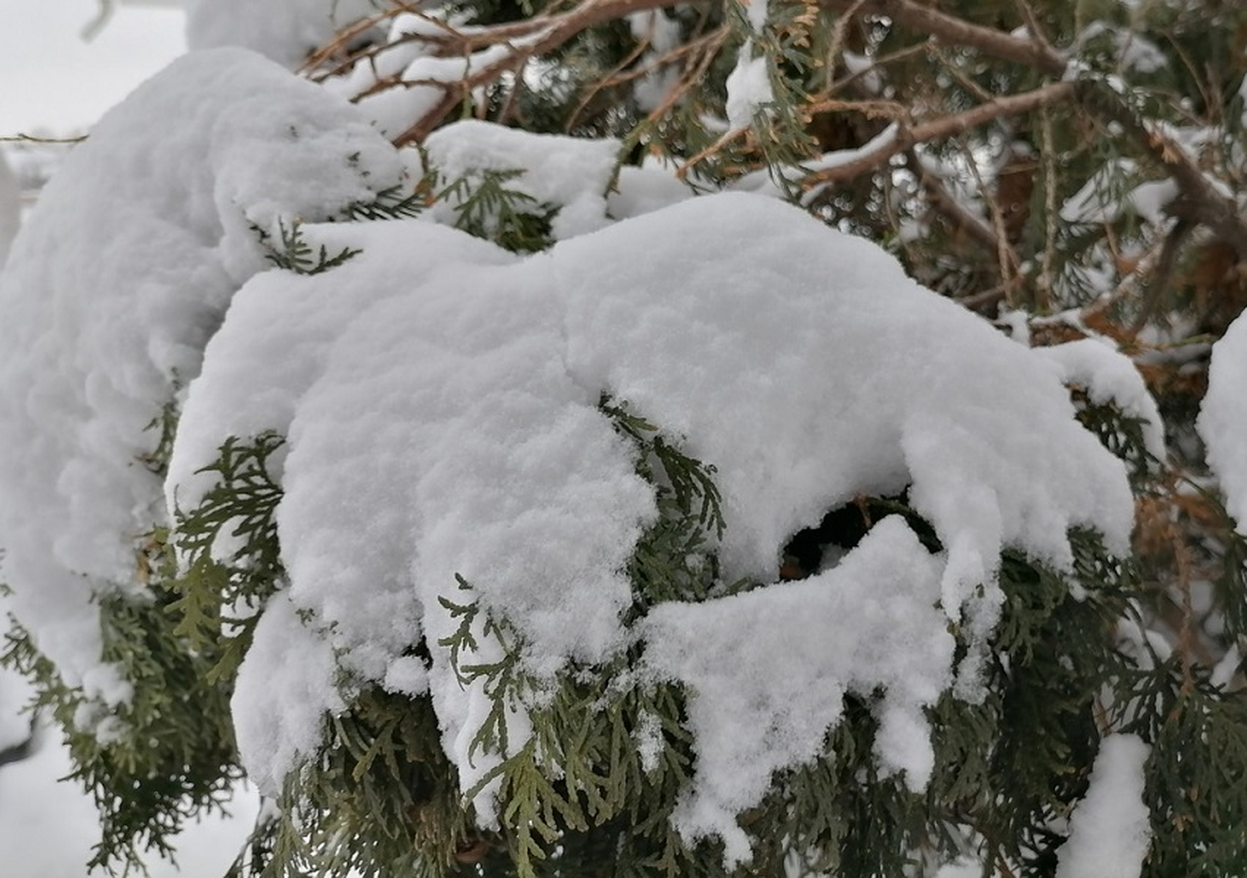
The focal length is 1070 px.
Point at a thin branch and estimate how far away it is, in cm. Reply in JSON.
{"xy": [944, 129], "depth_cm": 60.6}
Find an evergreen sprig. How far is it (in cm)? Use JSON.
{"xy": [242, 559], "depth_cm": 40.2}
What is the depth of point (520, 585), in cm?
35.2
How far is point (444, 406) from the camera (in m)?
0.389
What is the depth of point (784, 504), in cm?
39.3
